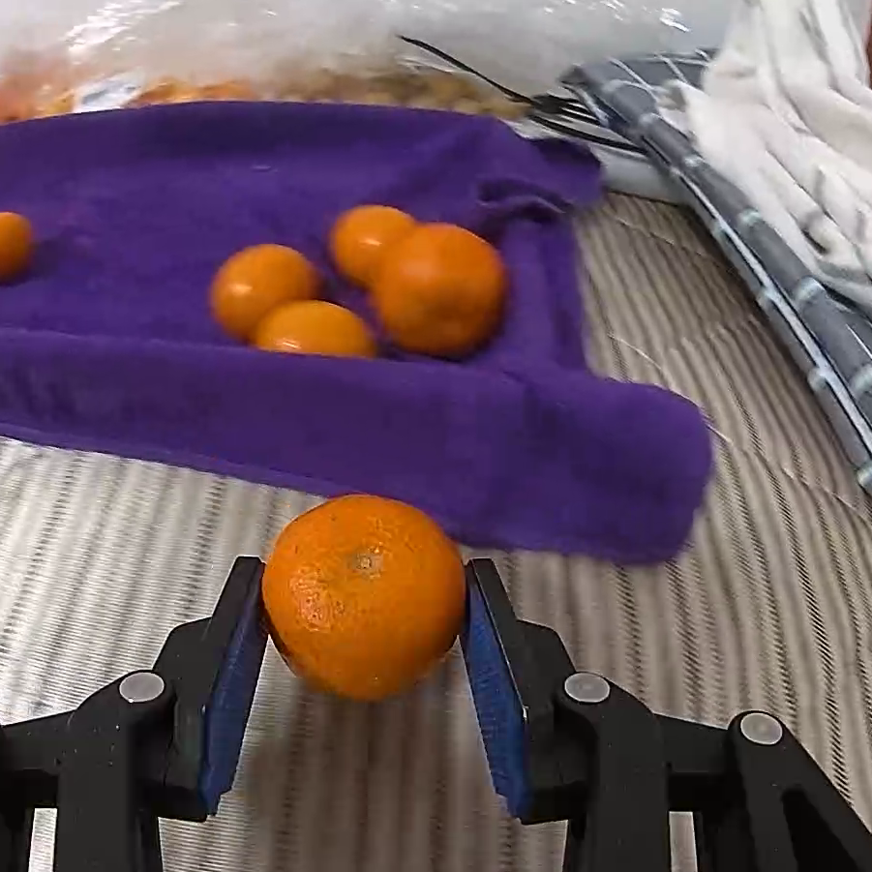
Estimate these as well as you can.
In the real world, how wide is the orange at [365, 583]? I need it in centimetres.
Approximately 3.7 cm.
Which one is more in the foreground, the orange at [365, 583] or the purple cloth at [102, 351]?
The orange.
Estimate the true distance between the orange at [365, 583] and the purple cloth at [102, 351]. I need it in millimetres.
Approximately 95 mm.
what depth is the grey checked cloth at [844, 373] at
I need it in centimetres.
Approximately 16.5 cm.
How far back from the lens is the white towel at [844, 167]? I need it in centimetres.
Approximately 17.7 cm.
